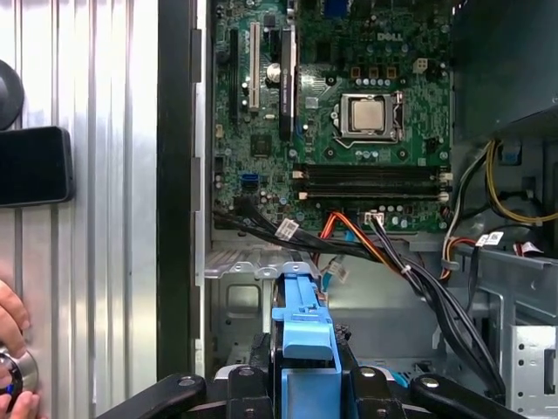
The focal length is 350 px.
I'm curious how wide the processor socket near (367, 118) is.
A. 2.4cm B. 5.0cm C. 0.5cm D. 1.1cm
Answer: B
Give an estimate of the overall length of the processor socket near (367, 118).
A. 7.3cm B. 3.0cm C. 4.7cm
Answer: A
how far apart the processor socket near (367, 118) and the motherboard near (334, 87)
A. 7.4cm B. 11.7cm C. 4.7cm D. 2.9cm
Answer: C
